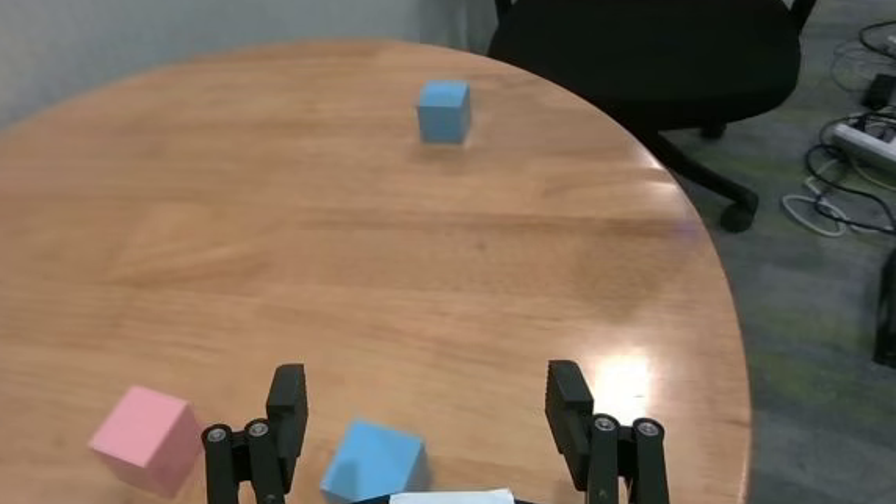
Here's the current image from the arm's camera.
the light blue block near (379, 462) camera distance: 22 centimetres
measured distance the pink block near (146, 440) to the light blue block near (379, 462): 10 centimetres
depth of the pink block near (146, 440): 24 centimetres
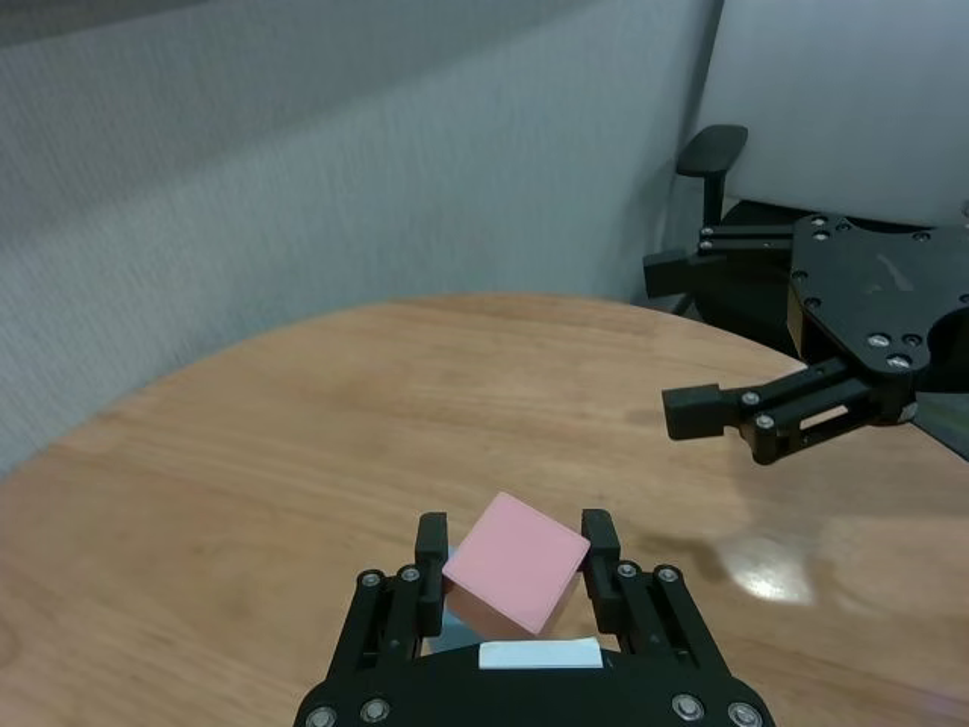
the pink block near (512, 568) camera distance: 15 centimetres
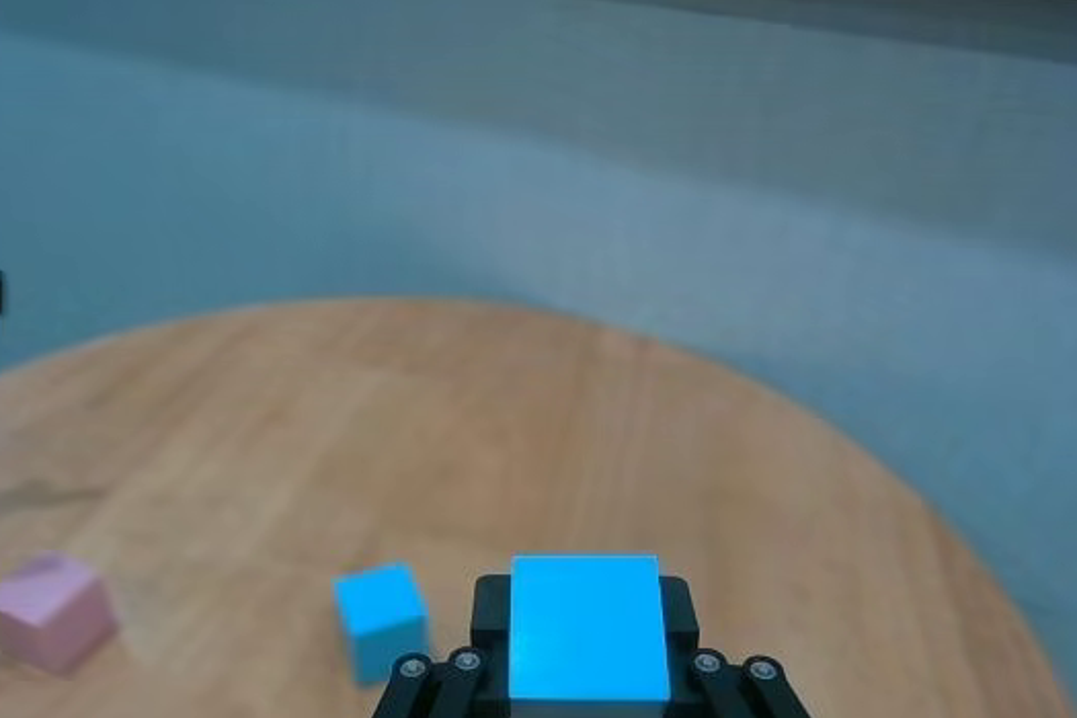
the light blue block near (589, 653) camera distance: 14 centimetres
